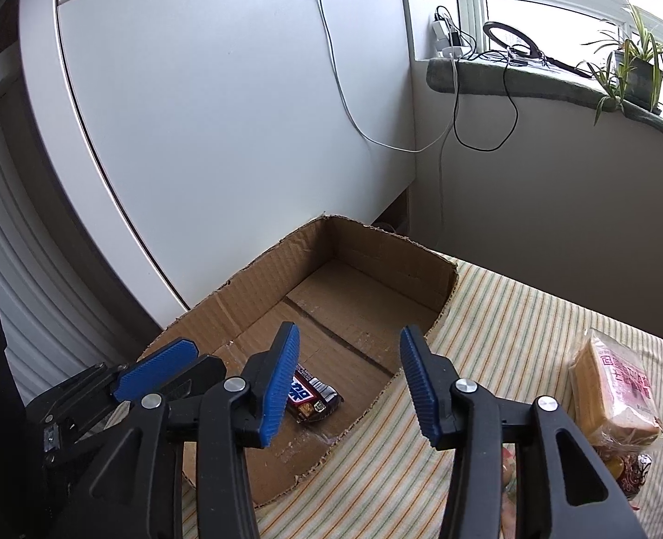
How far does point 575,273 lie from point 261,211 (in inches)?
28.43

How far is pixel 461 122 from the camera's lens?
1.710 ft

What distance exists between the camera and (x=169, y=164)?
0.239m

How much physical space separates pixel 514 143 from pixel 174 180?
2.014 ft

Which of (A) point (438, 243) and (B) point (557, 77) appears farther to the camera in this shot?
(A) point (438, 243)

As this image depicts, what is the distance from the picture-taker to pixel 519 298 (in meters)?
0.254

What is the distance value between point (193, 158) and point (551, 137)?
62.2cm

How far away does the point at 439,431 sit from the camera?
63 millimetres

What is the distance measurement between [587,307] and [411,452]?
72.2 cm

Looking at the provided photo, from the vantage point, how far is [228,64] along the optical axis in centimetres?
23.7

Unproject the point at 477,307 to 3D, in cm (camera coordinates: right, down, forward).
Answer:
(14.6, 4.0, 25.9)

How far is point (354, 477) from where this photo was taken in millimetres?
172

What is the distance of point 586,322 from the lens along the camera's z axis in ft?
0.686

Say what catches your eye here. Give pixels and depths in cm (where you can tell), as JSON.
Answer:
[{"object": "striped cloth", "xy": [508, 327], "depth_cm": 23.5}, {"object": "wrapped bread loaf", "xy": [617, 383]}, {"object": "candy bar", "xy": [312, 397], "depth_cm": 21.0}, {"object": "box", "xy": [443, 285], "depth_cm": 24.6}]

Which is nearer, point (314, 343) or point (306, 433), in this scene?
point (306, 433)

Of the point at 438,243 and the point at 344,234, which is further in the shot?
the point at 438,243

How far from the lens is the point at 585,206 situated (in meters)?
0.422

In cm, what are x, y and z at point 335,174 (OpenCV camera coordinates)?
(0.6, -15.7, 45.4)
